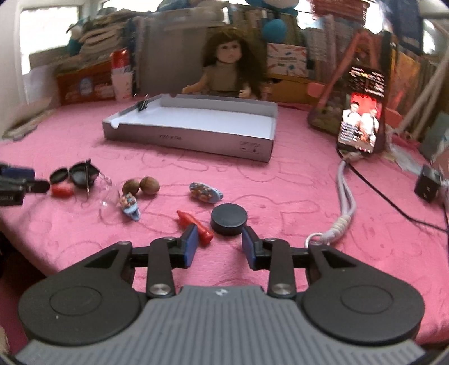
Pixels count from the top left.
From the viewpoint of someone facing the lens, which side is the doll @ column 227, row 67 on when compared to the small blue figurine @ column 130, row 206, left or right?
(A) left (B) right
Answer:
(A)
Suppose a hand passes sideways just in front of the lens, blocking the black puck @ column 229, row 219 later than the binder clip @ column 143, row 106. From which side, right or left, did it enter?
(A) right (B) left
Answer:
(B)
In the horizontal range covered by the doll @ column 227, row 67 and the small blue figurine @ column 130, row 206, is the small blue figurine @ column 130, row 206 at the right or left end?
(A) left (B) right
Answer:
(A)
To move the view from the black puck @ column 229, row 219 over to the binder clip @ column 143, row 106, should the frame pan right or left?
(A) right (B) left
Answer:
(B)
